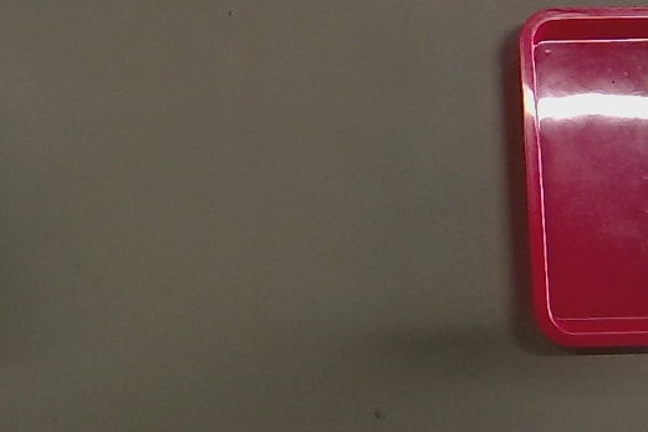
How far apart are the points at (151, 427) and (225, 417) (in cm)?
7.4
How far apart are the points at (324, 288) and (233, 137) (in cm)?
17.6
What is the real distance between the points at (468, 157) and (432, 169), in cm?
3.8
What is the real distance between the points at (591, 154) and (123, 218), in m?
0.473
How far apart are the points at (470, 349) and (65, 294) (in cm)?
40.6
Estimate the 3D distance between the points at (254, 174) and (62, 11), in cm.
26.0
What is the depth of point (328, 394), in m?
0.838
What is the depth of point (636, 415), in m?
0.835
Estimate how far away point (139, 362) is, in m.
0.841
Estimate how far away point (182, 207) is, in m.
0.853
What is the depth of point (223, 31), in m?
0.878
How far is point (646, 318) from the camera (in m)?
0.840
